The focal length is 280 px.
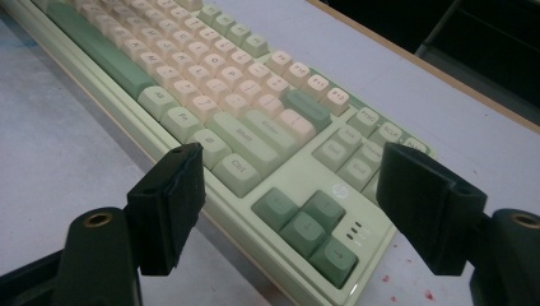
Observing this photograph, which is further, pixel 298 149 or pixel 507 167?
pixel 507 167

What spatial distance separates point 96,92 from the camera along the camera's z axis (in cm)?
18.1

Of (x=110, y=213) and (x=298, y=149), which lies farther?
(x=298, y=149)

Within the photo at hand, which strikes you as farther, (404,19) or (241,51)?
(404,19)

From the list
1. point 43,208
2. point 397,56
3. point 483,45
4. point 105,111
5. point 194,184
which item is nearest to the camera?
point 194,184

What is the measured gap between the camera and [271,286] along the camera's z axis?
14.2 centimetres

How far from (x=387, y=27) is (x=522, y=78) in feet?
2.24

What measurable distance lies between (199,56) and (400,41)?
5.360 ft

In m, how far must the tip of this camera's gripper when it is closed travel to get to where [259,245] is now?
0.05

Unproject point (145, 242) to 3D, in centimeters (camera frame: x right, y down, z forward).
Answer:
(-3.1, 2.2, 6.9)

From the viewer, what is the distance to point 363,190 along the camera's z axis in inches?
6.68

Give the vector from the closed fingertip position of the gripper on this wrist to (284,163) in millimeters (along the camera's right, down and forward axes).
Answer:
(0, 0, 55)

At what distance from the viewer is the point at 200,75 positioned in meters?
0.19

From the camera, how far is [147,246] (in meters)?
0.07

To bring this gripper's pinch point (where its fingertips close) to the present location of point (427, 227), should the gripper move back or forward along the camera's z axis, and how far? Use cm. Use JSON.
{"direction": "back", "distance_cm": 3.5}

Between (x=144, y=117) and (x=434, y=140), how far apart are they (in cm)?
26.6

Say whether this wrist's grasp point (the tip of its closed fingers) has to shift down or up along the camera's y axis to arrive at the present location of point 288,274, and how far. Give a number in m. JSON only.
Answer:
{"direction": "down", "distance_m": 0.050}

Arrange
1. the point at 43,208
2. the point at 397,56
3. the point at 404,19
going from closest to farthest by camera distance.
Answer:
1. the point at 43,208
2. the point at 397,56
3. the point at 404,19

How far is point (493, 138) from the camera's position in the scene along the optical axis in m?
0.32

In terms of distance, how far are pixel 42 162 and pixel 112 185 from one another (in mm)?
40

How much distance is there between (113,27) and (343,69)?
0.778ft

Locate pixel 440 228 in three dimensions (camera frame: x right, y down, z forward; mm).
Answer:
(45, 20, 72)

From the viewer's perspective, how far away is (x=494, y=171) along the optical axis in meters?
0.27

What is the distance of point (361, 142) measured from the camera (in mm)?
189

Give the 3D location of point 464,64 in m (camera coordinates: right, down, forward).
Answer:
(0.978, -0.445, 1.379)

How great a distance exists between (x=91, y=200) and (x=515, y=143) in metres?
0.42

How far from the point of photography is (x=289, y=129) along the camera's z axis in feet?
0.60
